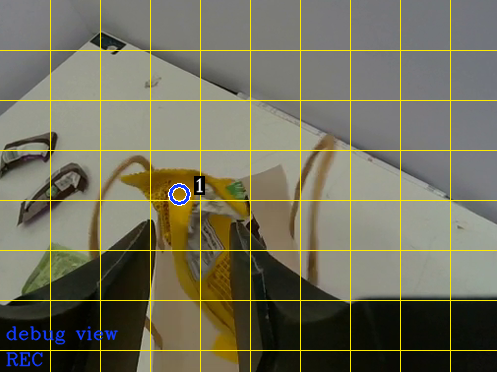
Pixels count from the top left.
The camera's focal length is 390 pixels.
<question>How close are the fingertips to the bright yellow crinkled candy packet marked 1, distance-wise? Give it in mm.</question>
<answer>27</answer>
